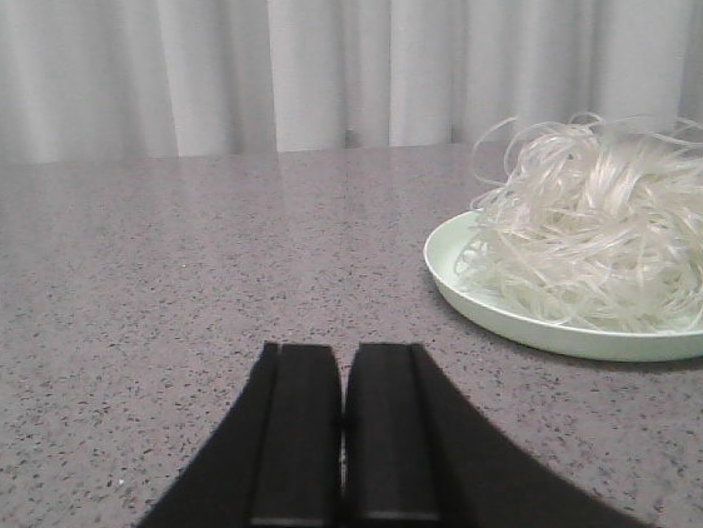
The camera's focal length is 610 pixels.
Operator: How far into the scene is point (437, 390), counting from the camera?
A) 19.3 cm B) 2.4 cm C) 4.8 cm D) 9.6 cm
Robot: D)
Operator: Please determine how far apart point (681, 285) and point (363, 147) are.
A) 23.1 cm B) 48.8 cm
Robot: B)
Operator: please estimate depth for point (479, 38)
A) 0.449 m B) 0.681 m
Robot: B)
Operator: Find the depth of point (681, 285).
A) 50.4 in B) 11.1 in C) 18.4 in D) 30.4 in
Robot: B)
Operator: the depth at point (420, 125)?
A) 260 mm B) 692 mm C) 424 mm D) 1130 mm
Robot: B)
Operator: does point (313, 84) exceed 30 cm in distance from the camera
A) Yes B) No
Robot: A)
